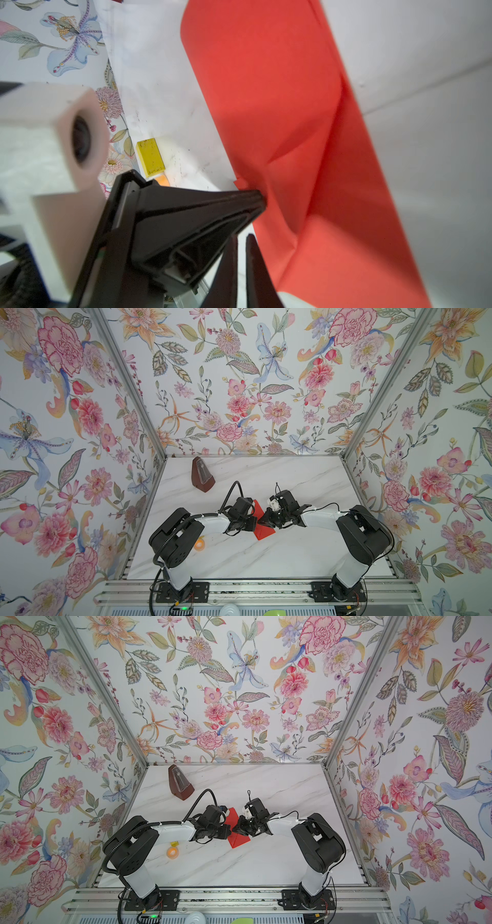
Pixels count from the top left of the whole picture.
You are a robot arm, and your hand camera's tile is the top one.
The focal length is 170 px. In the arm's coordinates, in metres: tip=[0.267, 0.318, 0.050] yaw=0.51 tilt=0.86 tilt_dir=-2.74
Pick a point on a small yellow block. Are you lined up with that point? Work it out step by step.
Small yellow block: at (150, 157)
Going straight down, the gripper lands at: (278, 210)
Offset right in the picture ≈ -0.262 m
Offset up in the picture ≈ -0.052 m, ignoring height (the point only appears above the landing spot because of the viewpoint)
Picture right, in the arm's axes = (cos(yaw), sin(yaw)) = (cos(0.51), sin(0.51)) = (0.873, 0.488)
Picture up, in the arm's axes = (-sin(yaw), cos(yaw)) = (-0.488, 0.873)
Move = offset right · picture right + offset up · picture up = -0.262 · (0.873, 0.488) + (-0.052) · (-0.488, 0.873) = (-0.203, -0.173) m
Goal = tip + move = (0.267, 0.318) + (-0.203, -0.173) = (0.064, 0.145) m
Length of the move = √((-0.203)² + (-0.173)²) = 0.267 m
Lined up (within 0.02 m)? 0.267 ≥ 0.02, so no
